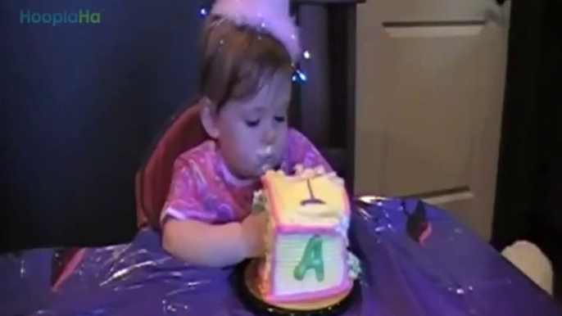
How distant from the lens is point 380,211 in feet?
3.65

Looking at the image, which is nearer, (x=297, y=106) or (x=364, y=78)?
(x=297, y=106)

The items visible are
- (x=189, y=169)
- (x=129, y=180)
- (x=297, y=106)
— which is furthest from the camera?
(x=129, y=180)

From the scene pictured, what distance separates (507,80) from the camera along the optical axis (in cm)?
233

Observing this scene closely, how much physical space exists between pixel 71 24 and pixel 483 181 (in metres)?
1.36

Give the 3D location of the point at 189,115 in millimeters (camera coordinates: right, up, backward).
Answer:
(-128, 60, -1132)

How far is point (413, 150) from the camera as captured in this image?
2.31 metres

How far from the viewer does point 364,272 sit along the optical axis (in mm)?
962

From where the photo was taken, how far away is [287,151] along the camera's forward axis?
3.49ft

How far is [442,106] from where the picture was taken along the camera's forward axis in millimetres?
2293

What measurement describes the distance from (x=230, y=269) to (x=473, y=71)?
1531 millimetres

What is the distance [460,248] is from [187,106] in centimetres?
44

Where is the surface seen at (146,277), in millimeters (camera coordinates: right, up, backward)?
(-157, -140, -939)

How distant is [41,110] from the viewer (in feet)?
5.44

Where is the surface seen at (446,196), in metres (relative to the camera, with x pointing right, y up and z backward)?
(0.50, -0.12, -2.41)

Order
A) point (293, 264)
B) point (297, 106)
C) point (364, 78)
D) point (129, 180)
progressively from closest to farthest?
1. point (293, 264)
2. point (297, 106)
3. point (129, 180)
4. point (364, 78)

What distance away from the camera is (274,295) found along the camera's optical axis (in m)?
0.87

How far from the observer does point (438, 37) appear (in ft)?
7.23

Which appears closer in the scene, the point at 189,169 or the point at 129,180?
the point at 189,169

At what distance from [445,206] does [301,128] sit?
43.4 inches

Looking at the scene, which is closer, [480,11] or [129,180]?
[129,180]

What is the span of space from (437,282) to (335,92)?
742 mm

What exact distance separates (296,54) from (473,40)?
1.38m
